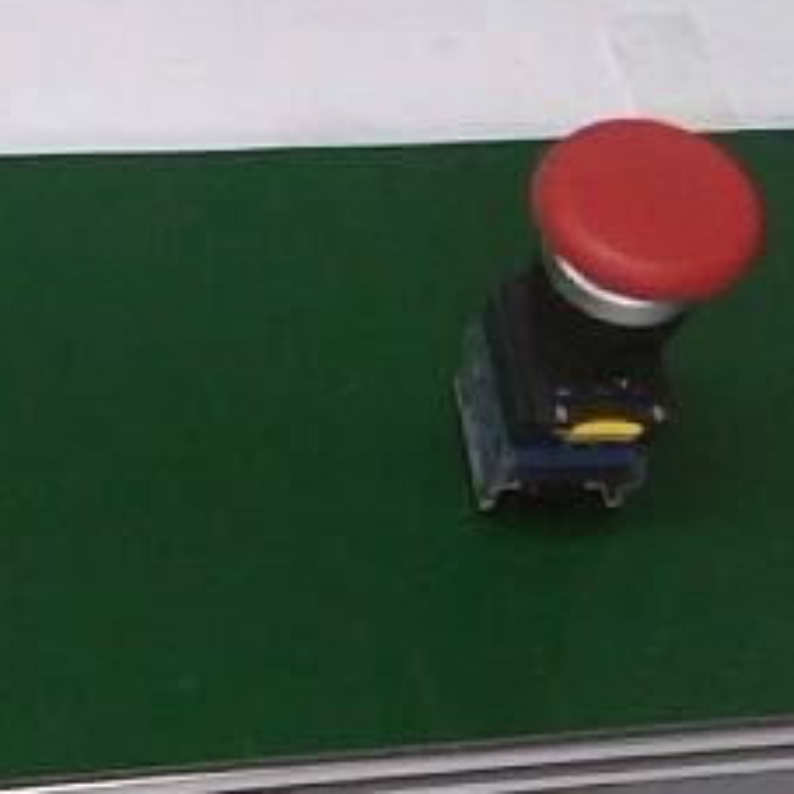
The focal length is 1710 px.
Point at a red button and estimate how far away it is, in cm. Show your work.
Pixel: (645, 208)
Opposite edges: (536, 209), (760, 209)
Size in pixels = 760 − 536 = 224 px
Real size ≈ 3.6 cm
Distance = focal length × real size / size in pixels = 1710 × 3.6 / 224 = 27.5 cm
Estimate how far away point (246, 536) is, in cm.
33.1
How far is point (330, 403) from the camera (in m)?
0.35
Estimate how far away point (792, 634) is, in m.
0.33
